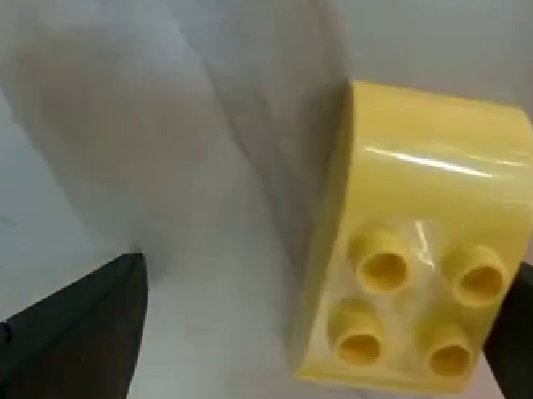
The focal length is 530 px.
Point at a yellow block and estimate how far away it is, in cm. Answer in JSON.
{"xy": [422, 234], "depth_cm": 8.1}
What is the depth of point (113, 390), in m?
0.09
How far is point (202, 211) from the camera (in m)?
0.10
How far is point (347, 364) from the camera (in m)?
0.09
